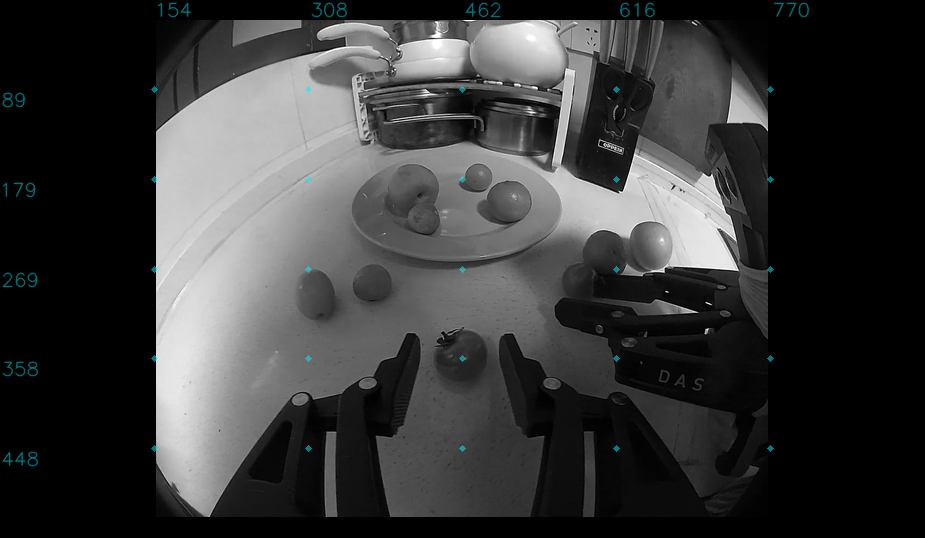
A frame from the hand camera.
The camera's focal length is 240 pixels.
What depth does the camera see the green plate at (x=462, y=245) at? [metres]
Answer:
The green plate at (x=462, y=245) sits about 0.178 meters away.
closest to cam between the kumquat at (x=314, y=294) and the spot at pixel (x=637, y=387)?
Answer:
The spot at pixel (x=637, y=387) is closest.
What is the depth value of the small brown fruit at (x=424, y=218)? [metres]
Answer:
Its depth is about 0.185 meters.
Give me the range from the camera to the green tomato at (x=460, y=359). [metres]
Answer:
I'd say 0.114 meters.
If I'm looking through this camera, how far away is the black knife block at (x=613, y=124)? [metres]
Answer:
Depth: 0.227 meters.
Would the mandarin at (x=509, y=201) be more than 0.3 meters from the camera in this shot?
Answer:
no
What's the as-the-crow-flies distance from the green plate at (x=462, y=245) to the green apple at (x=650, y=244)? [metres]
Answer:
About 0.172 meters, straight-line.
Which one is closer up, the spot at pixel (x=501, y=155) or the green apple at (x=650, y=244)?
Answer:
That's the green apple at (x=650, y=244).
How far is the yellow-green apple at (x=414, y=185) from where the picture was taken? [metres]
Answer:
The depth is 0.195 meters.
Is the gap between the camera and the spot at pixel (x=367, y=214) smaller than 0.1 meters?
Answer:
no
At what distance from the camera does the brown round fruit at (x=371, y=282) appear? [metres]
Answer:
0.150 meters, roughly.
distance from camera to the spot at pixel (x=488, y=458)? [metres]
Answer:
It's about 0.097 meters away.
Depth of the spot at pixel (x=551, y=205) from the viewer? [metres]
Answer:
That's 0.215 meters.
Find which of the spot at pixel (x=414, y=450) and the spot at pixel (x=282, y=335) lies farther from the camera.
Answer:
My answer is the spot at pixel (x=282, y=335).
